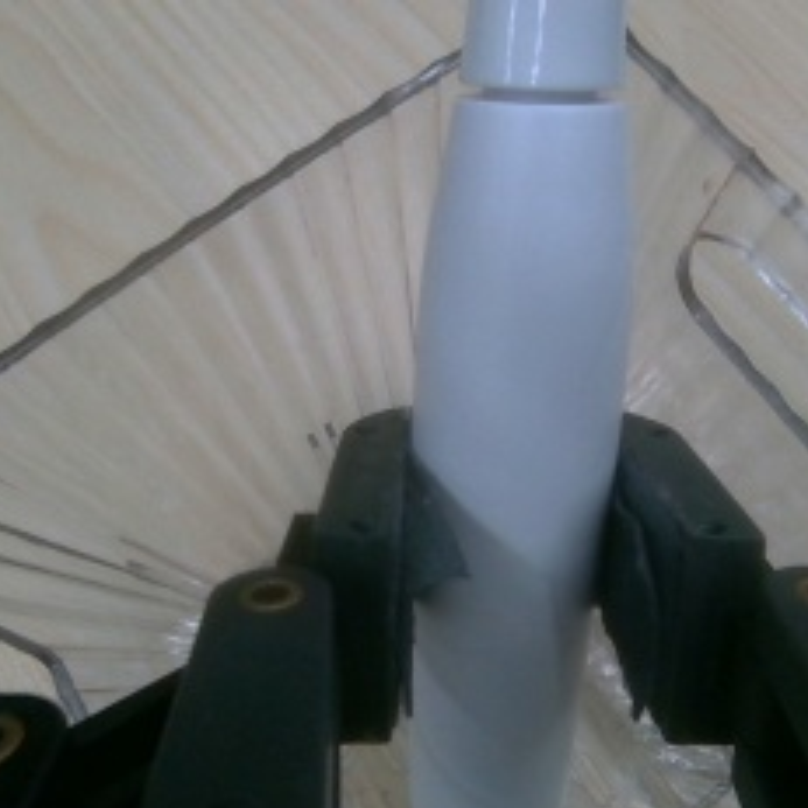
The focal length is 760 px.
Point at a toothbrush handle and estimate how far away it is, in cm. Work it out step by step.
Location: (515, 383)
Edges: (415, 413), (621, 426)
Size in pixels = √((621 − 415)² + (426 − 413)²) = 206 px
Actual size ≈ 2.3 cm
Depth = focal length × actual size ÷ size in pixels = 760 × 2.3 ÷ 206 = 8.5 cm
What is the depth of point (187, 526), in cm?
17.8
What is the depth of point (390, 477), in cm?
8.4
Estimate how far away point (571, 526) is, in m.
0.086
